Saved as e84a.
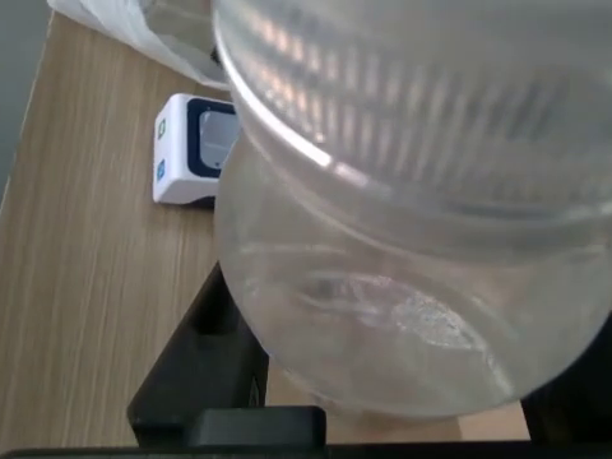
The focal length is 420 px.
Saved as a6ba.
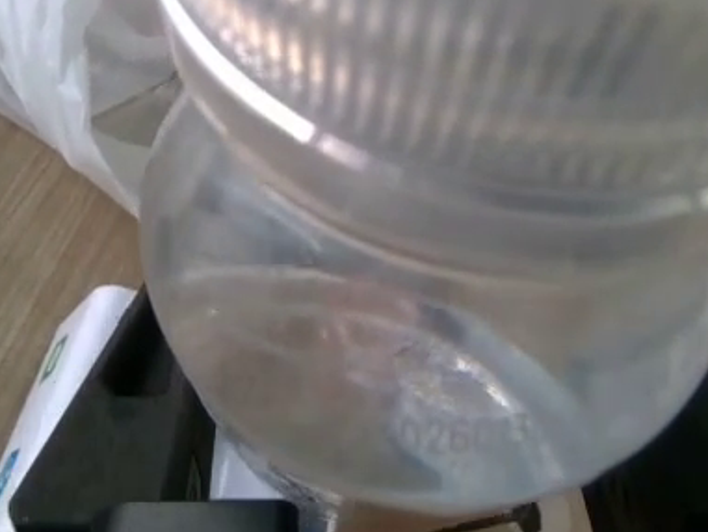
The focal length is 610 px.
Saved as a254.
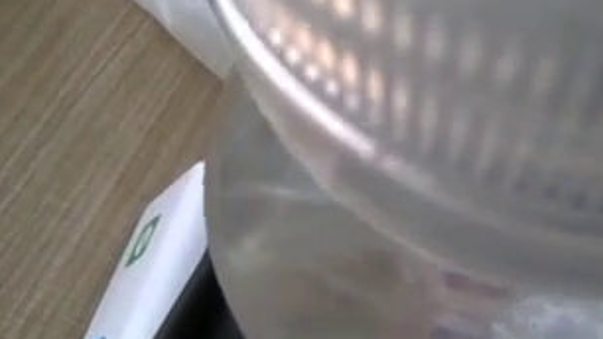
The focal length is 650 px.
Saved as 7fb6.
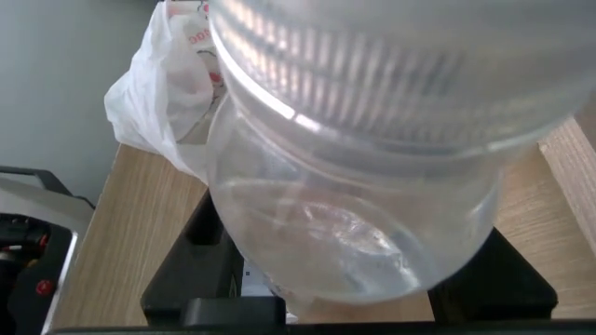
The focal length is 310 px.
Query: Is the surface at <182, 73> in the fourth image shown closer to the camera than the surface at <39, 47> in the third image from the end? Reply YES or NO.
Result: NO
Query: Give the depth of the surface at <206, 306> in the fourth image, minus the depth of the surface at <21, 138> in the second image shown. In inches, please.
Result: -9.0
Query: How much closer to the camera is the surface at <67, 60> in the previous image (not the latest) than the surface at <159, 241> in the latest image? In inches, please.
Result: 1.7
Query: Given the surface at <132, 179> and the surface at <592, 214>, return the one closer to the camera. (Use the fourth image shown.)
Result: surface at <592, 214>
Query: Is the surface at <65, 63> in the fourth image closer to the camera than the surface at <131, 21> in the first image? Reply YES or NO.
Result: NO
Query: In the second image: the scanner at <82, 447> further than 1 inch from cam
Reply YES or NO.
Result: YES
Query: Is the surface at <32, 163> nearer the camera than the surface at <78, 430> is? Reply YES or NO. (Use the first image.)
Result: NO
